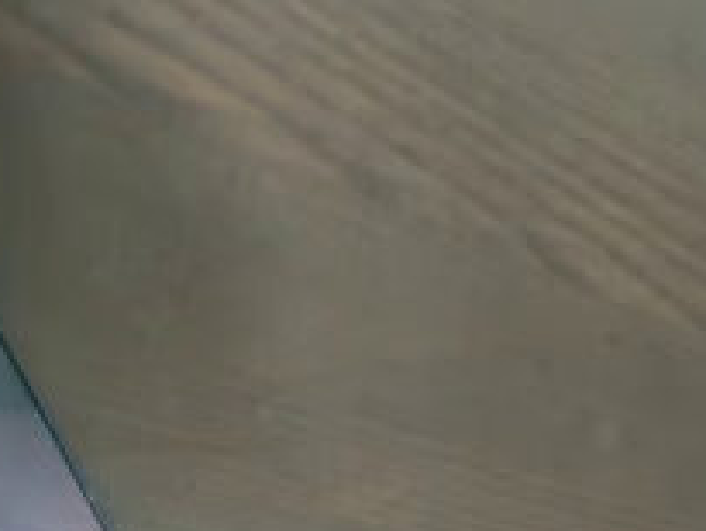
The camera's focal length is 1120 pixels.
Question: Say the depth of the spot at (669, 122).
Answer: 495 mm

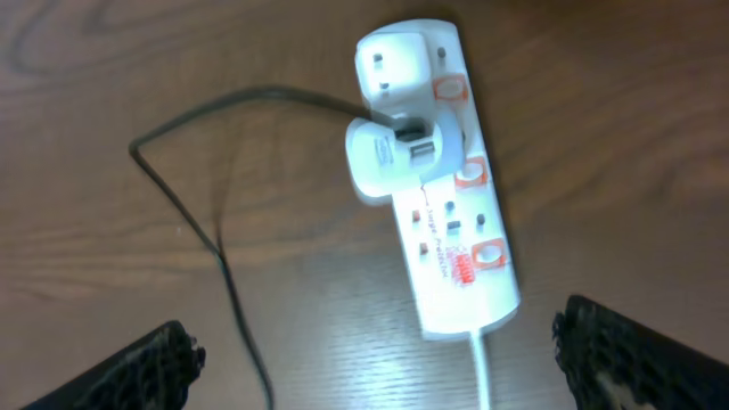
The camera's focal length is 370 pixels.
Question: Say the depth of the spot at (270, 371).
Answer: 314 mm

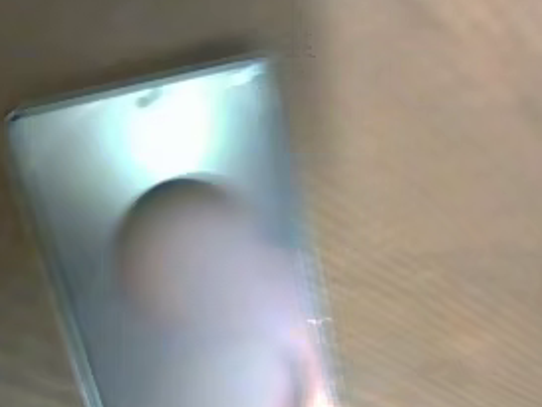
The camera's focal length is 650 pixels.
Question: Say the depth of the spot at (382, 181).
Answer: 239 mm

